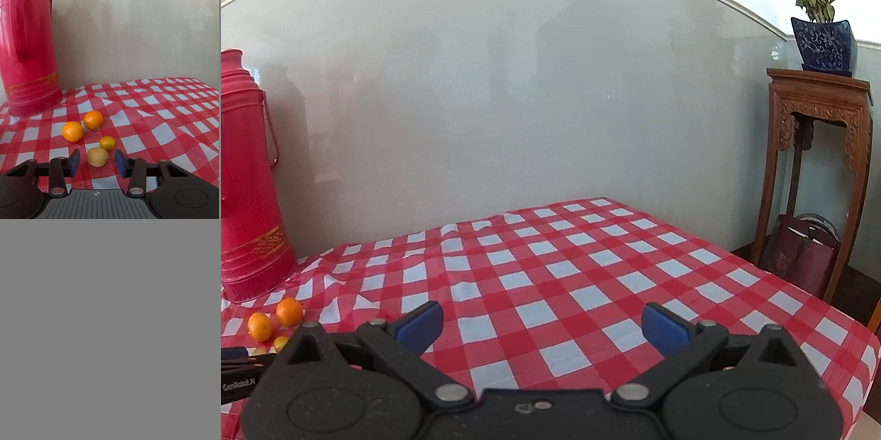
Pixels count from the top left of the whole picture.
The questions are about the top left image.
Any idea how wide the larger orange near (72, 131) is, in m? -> Best guess: 0.03m.
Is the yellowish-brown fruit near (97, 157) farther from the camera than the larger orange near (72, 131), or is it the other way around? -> The larger orange is further away.
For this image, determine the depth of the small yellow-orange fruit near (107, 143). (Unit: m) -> Depth: 0.18m.
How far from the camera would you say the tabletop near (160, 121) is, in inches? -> 8in.
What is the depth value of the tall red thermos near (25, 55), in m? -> 0.21m, roughly.
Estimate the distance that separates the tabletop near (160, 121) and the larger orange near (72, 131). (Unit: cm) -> Around 15cm.
